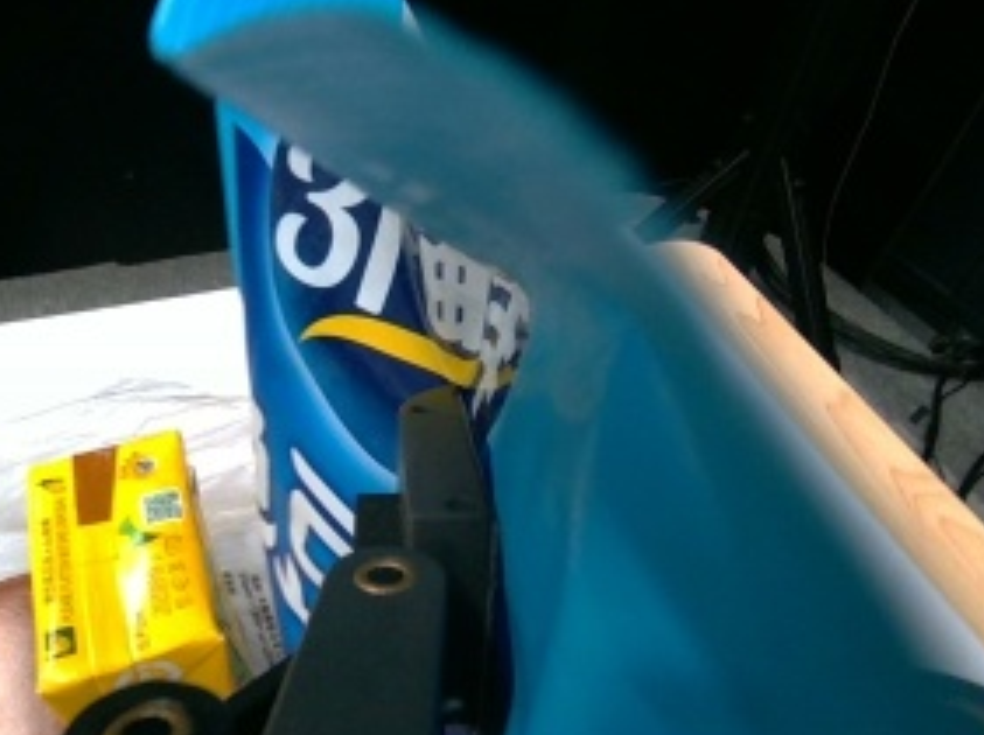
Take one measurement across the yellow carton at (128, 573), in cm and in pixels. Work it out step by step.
Physical span ≈ 3.9 cm
Edge pixels: (34, 589), (203, 562)
Apparent span = √((203 − 34)² + (589 − 562)²) = 171 px
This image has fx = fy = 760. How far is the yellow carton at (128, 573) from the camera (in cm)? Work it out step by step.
Distance from the camera = focal length × physical span / apparent span = 760 × 3.9 / 171 = 17.3 cm
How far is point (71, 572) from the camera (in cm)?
17.7
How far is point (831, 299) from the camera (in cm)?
146.1
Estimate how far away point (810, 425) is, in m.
0.383
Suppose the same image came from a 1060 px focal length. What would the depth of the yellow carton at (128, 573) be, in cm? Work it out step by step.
Distance from the camera = focal length × physical span / apparent span = 1060 × 3.9 / 171 = 24.2 cm
